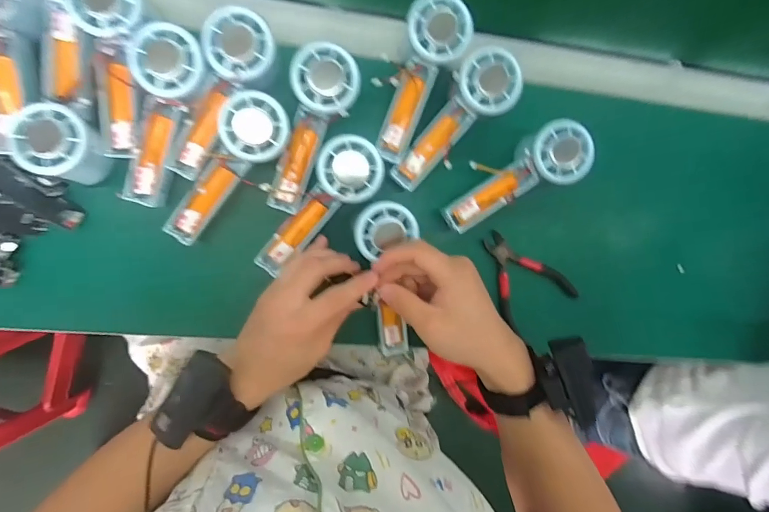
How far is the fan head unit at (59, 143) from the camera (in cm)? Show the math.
Endpoints: (11, 158), (111, 158)
True size ≈ 8.4 cm
Apparent size = 111 − 11 = 100 px
Focal length ≈ 410 px
Depth = focal length × true size / apparent size = 410 × 8.4 / 100 = 34.4 cm
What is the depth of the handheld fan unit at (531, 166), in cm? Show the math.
Endpoints: (455, 231), (587, 130)
True size ≈ 16.4 cm
Apparent size = √((587 − 455)² + (231 − 130)²) = 166 px
Depth = focal length × true size / apparent size = 410 × 16.4 / 166 = 40.5 cm
